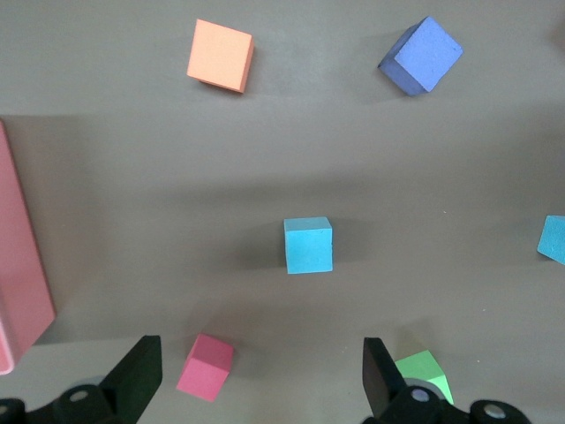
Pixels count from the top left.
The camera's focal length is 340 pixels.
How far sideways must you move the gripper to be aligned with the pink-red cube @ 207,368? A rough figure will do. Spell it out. Left by ten centimetres.
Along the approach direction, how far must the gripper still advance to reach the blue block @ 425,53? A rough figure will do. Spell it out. Twenty-four centimetres.
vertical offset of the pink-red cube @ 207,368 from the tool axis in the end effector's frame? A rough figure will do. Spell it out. Down by eighteen centimetres.
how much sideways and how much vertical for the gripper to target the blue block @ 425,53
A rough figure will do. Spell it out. Right by seventeen centimetres, then up by twenty-three centimetres.
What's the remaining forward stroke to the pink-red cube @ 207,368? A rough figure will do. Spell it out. Thirty centimetres.
